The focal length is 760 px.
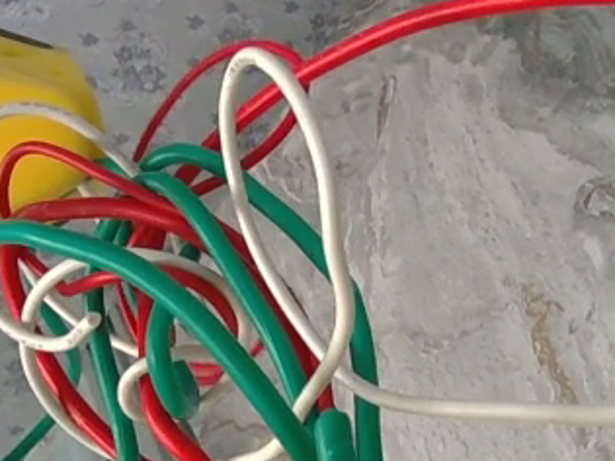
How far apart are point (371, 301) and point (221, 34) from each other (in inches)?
11.81

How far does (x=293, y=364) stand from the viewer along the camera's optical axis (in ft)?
0.32

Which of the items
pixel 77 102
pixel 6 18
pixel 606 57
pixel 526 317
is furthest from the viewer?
pixel 6 18

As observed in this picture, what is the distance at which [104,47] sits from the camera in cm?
60.6

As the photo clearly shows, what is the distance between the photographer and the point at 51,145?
125 millimetres

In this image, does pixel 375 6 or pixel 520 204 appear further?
pixel 375 6

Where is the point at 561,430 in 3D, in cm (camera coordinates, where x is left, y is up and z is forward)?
(-11.3, -8.9, 33.4)

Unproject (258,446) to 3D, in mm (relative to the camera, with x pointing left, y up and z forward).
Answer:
(30, -135, 479)

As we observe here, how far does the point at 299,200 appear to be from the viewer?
55.2 centimetres

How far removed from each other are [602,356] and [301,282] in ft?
0.73

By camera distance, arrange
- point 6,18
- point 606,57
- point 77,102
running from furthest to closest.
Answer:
point 6,18 > point 606,57 > point 77,102

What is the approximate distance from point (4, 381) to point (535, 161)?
1.686 ft

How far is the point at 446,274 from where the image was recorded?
422mm

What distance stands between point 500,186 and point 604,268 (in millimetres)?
86

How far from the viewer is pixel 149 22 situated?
61.3 centimetres

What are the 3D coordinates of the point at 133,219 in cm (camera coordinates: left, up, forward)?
(2.7, 0.2, 12.1)

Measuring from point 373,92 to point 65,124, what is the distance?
42.9 centimetres

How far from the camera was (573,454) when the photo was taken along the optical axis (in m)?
0.33

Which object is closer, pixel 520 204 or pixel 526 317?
pixel 526 317

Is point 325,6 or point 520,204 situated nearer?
point 520,204

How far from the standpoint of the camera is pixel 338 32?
1.992 ft

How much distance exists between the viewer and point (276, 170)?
592 millimetres

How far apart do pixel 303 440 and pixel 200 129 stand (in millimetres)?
604
